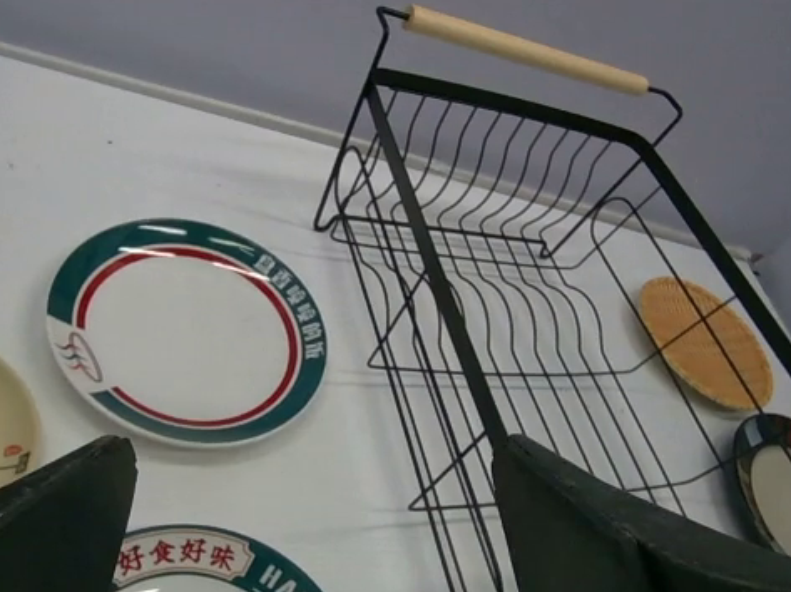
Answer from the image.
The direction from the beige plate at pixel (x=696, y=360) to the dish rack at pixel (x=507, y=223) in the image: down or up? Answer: up
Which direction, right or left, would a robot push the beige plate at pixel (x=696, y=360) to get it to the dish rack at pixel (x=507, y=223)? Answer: left
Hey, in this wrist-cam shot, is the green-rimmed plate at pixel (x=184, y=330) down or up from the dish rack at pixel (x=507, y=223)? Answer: down
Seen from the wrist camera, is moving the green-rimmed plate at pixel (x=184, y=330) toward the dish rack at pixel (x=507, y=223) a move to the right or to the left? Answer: right
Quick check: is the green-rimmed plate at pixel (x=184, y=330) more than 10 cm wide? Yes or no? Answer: yes
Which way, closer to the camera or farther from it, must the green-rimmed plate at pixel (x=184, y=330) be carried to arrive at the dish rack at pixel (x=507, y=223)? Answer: farther
